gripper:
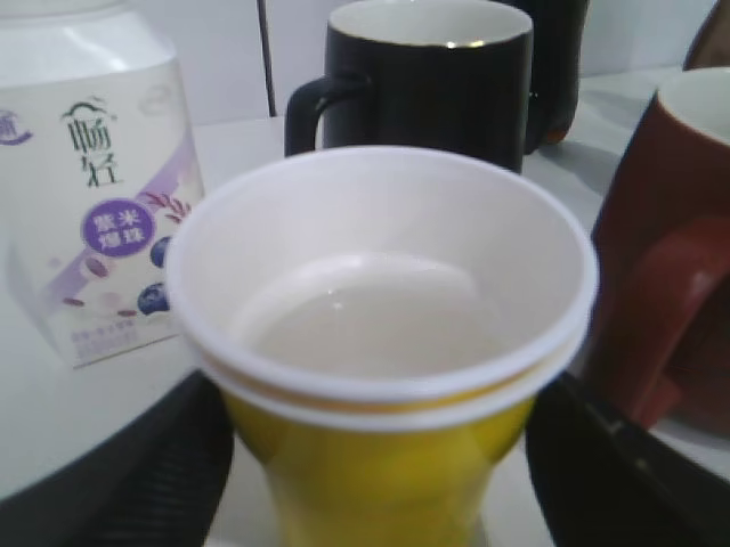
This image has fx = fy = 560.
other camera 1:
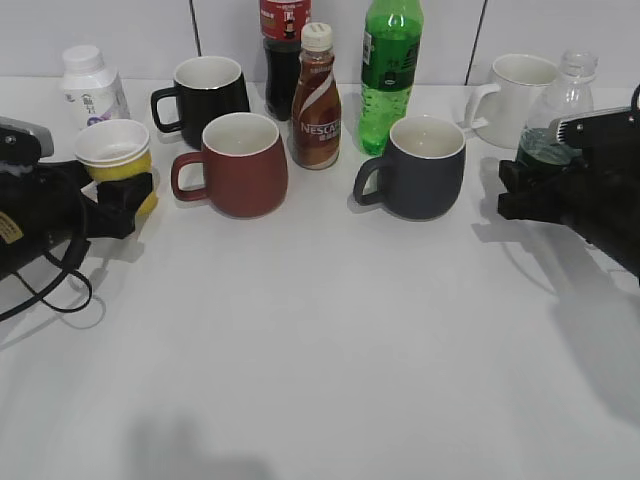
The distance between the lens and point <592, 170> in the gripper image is 304 millimetres.
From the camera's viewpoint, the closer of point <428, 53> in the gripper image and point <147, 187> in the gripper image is point <147, 187> in the gripper image.
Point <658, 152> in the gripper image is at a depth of 147 millimetres.
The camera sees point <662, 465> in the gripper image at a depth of 77 millimetres.
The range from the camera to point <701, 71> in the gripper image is 169 millimetres.
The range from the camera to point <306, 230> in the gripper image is 120 millimetres.
